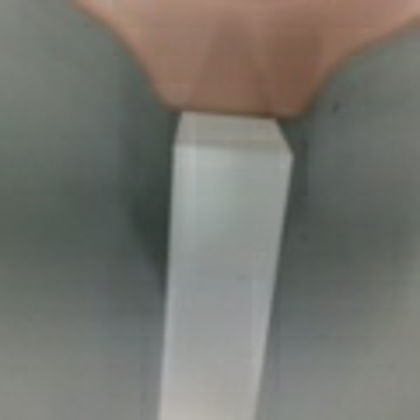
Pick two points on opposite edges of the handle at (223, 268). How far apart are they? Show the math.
Physical size ≈ 1.8 cm
Edges: (170, 265), (275, 271)
Apparent size = √((275 − 170)² + (271 − 265)²) = 105 px
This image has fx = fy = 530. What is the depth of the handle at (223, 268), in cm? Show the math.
Distance from the camera = focal length × physical size / apparent size = 530 × 1.8 / 105 = 9.1 cm
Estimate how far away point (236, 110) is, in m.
0.106
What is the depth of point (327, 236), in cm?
13.7
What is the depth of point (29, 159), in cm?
12.7
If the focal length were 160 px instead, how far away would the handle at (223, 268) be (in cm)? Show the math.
Distance from the camera = focal length × physical size / apparent size = 160 × 1.8 / 105 = 2.7 cm
